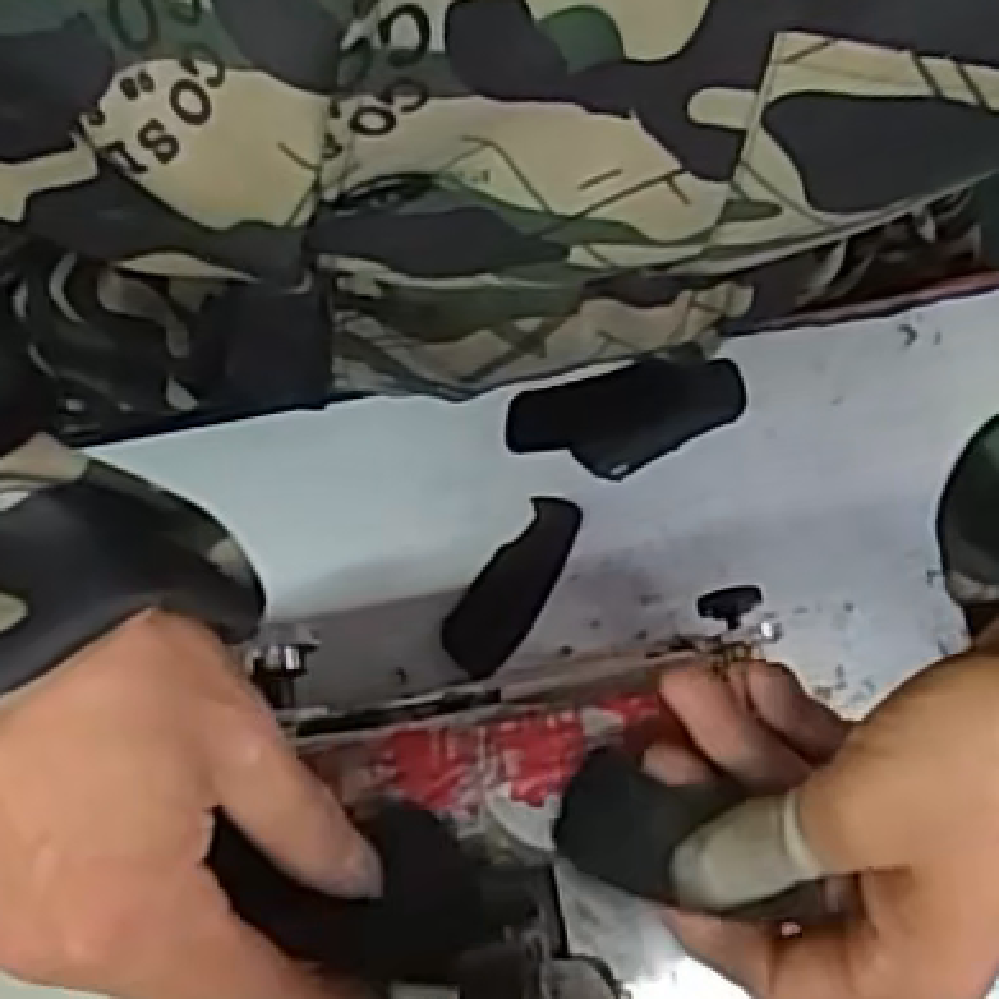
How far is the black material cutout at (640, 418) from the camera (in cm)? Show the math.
Opposite edges: (509, 450), (746, 387)
Physical span ~ 9.6 cm
Span in the image = sqrt((746 - 509)**2 + (450 - 387)**2) = 245 px
Focal length ~ 1420 px
Depth = focal length * physical span / span in the image = 1420 * 9.6 / 245 = 55.6 cm
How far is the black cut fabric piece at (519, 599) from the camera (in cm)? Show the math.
Opposite edges: (574, 502), (456, 667)
Physical span ~ 7.7 cm
Span in the image = sqrt((574 - 456)**2 + (667 - 502)**2) = 203 px
Depth = focal length * physical span / span in the image = 1420 * 7.7 / 203 = 53.9 cm
